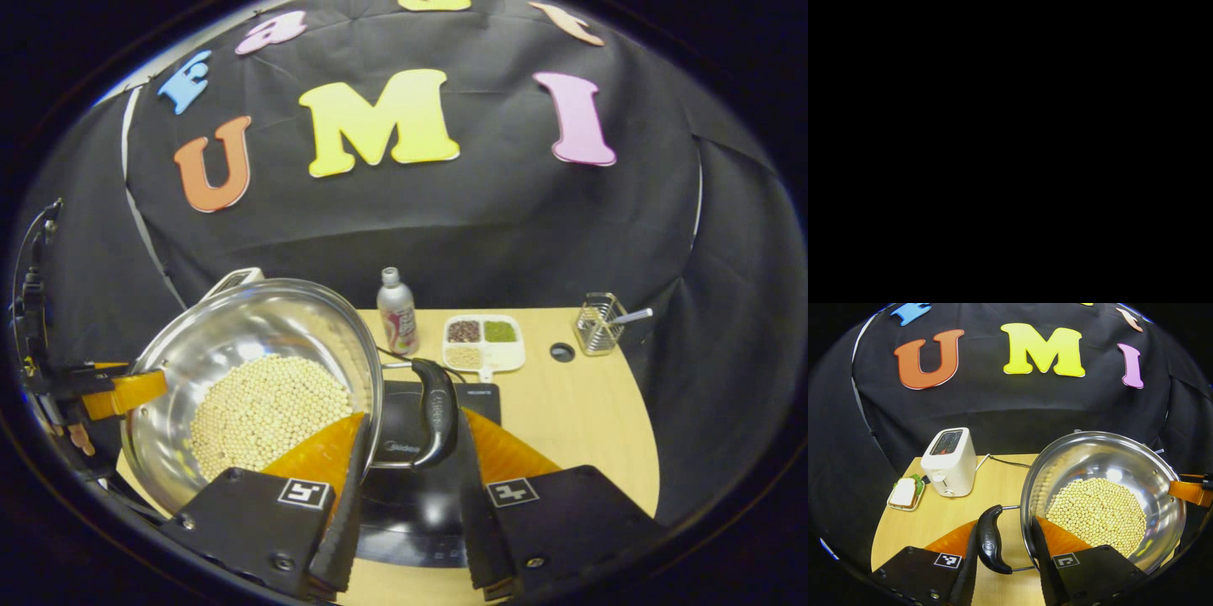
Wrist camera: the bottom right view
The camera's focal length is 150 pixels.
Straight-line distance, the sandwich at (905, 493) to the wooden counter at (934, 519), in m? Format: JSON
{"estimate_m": 0.141}
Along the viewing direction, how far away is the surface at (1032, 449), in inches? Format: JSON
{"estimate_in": 27.6}
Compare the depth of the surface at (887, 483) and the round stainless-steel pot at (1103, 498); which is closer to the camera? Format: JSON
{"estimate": "round stainless-steel pot at (1103, 498)"}
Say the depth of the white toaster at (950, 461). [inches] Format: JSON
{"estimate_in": 13.6}
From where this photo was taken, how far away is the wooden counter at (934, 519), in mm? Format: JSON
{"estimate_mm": 348}
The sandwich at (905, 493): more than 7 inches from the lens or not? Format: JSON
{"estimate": true}
